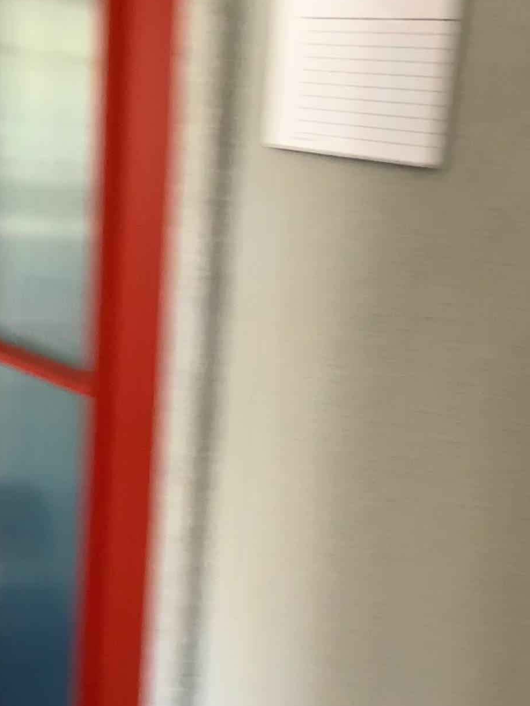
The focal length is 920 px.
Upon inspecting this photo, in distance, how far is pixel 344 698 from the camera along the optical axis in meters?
1.10

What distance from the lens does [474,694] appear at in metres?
0.98

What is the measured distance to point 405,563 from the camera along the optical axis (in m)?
1.00

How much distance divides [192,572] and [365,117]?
0.62m

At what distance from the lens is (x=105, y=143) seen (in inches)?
46.1

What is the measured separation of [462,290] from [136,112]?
531 mm

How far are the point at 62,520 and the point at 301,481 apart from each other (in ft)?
2.17

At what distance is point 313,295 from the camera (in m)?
1.02

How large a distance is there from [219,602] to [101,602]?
343 millimetres

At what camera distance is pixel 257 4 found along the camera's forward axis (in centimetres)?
99

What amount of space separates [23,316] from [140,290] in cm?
40

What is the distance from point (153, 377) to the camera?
1281 mm

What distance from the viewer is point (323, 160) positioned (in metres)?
0.99

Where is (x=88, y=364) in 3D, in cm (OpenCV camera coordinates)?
(-26, 2, 135)

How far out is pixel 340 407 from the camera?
1027mm

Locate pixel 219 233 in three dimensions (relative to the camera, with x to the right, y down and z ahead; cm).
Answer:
(-5, -14, 108)

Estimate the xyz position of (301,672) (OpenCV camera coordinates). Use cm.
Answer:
(4, 38, 114)
